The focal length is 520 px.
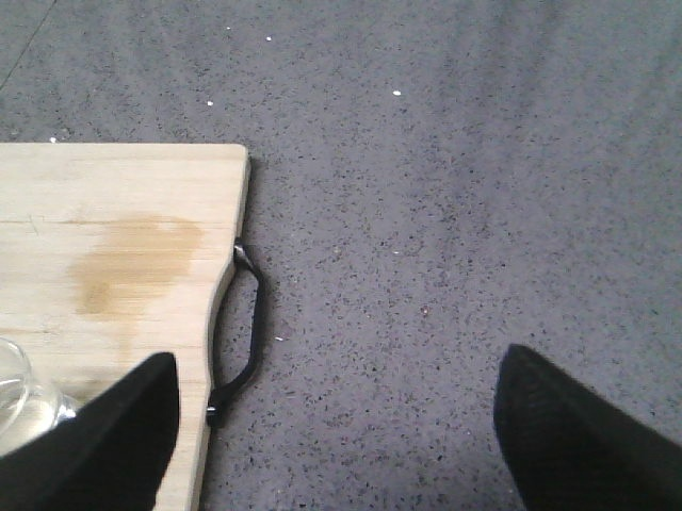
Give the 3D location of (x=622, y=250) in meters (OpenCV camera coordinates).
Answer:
(0.179, 0.004, 0.339)

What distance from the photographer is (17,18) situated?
0.501 meters

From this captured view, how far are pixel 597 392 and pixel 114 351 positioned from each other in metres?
0.257

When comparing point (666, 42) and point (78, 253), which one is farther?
point (666, 42)

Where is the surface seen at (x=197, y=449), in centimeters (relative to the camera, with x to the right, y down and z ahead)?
(-6.8, 9.5, 24.2)

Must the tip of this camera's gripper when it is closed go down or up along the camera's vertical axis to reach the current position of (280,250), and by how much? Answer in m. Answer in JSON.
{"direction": "up", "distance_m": 0.028}

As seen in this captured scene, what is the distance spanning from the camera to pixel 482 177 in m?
0.378

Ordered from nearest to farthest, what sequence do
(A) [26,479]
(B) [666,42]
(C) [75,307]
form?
(A) [26,479]
(C) [75,307]
(B) [666,42]

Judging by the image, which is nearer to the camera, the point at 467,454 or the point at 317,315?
the point at 467,454

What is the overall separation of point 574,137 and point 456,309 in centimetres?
18.7

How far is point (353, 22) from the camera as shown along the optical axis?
0.500m

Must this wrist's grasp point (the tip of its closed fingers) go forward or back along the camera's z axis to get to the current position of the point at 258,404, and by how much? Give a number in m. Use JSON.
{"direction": "forward", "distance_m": 0.159}

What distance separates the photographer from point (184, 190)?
0.345 m

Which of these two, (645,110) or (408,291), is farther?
(645,110)

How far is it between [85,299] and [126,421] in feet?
0.775

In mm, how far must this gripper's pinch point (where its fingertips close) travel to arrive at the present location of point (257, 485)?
166

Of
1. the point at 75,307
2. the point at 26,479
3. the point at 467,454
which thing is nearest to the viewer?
the point at 26,479

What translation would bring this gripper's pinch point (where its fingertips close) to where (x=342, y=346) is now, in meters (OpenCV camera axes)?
(-0.002, 0.027, 0.180)

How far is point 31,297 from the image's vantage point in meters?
0.295

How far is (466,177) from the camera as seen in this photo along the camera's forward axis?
0.378 metres

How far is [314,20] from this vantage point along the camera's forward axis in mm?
502

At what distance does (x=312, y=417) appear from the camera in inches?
10.74

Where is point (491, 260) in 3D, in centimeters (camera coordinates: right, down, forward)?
(9.4, 1.0, 33.4)

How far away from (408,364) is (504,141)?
20.3 cm

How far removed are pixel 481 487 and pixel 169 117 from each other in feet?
1.114

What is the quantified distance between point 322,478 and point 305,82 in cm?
31.6

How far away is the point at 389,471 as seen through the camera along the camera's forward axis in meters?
0.258
